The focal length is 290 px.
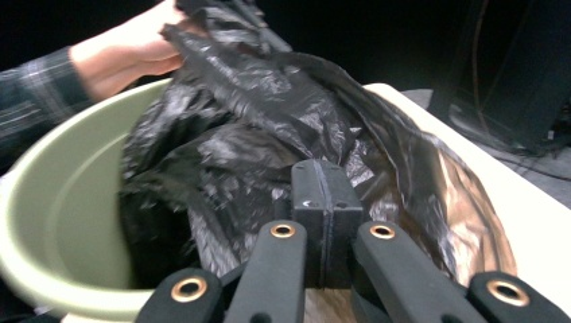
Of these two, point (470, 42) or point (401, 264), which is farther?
point (470, 42)

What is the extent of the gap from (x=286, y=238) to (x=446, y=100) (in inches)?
66.27

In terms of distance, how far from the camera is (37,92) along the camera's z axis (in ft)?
1.000

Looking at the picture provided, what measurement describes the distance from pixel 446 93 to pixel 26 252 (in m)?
1.685

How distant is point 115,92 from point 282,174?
0.269 metres

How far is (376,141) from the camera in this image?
0.172 m

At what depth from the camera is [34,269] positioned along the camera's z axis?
120 mm

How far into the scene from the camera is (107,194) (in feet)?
0.779

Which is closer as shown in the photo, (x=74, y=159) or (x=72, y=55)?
(x=74, y=159)

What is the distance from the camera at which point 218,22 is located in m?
0.278

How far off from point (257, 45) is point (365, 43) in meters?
1.183

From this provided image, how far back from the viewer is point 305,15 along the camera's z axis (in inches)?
45.84

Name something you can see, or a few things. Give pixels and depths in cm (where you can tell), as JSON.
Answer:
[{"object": "bin", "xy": [61, 202], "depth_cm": 19.3}, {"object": "crumpled bag", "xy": [270, 115]}]

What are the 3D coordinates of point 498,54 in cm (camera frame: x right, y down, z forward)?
(96.8, -48.4, 131.4)

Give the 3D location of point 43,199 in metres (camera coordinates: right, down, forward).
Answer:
(-0.149, 0.024, 0.179)

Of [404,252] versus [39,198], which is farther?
[39,198]

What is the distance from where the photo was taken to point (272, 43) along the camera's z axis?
0.929ft

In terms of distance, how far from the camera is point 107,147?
0.239m
